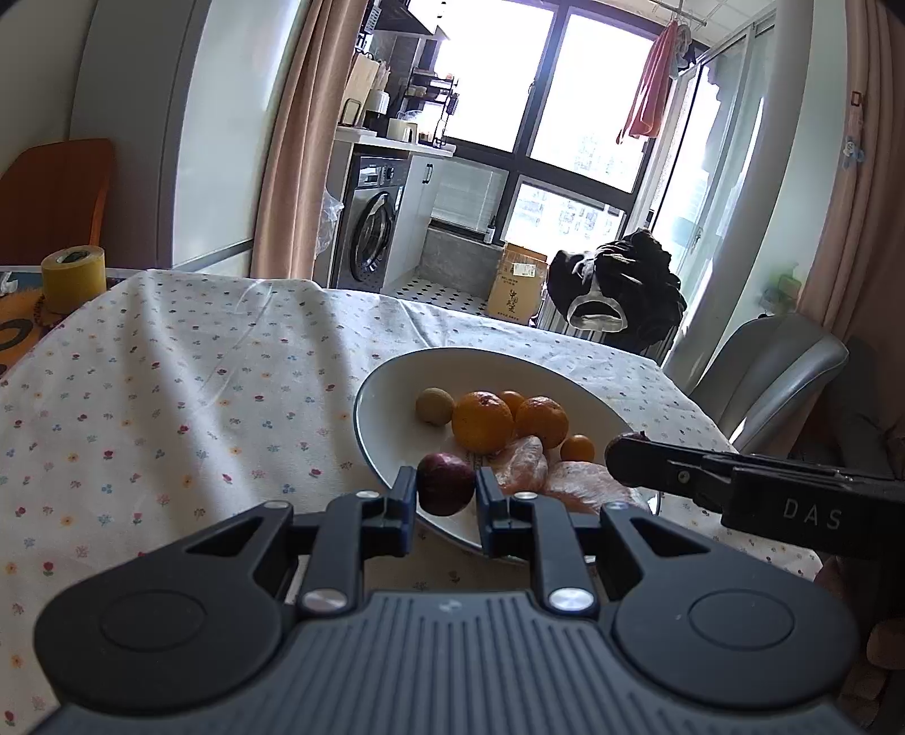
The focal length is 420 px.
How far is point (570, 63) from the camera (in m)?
2.08
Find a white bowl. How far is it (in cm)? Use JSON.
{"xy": [379, 396], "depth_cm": 27.2}
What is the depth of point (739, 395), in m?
1.02
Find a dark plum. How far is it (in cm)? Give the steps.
Location: (445, 482)
Opposite edges: (443, 517), (447, 453)
Size in pixels = sqrt((447 - 443)^2 + (517 - 453)^2) = 64 px
Physical size ≈ 2.1 cm
Depth = focal length * physical size / size in pixels = 420 * 2.1 / 64 = 13.8 cm
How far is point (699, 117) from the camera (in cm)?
157.3
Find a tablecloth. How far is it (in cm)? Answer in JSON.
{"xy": [170, 396], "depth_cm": 23.8}
